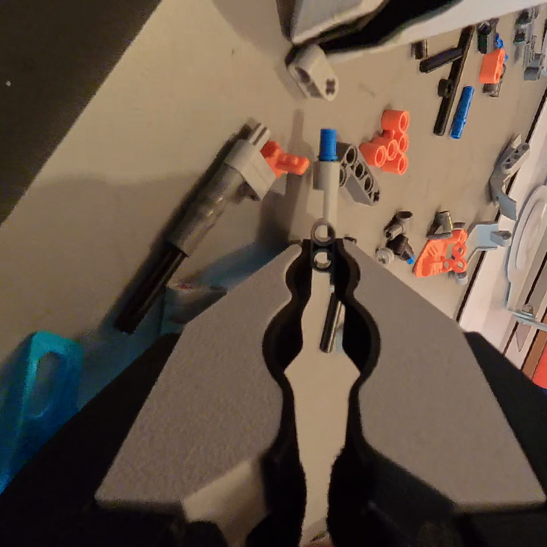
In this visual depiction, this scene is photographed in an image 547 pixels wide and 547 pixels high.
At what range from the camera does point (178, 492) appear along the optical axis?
6.5 cm

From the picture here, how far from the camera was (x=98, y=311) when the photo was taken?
0.11 meters

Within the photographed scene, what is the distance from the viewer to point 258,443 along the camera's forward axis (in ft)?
0.23

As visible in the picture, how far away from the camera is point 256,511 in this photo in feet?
0.23

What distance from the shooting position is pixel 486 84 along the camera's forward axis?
8.95 inches

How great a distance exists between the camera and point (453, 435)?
0.07 meters

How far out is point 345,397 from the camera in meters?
0.21

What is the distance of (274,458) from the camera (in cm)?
6.9

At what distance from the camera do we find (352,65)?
0.482 ft
